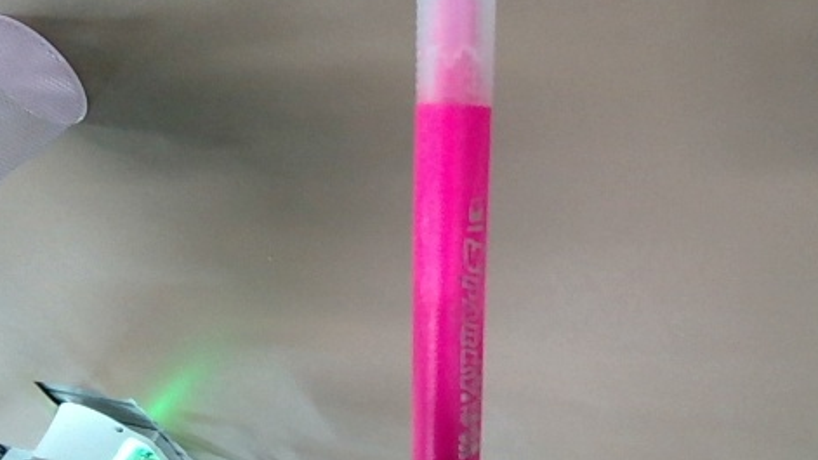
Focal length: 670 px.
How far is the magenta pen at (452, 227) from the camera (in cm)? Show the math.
Real size: about 1.4 cm
Edges: (414, 226), (487, 228)
Size in pixels = sqrt((487 - 414)^2 + (228 - 226)^2) = 73 px
Distance = focal length * real size / size in pixels = 670 * 1.4 / 73 = 12.8 cm
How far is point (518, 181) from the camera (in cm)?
38.6
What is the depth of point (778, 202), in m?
0.338
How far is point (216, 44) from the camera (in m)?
0.387
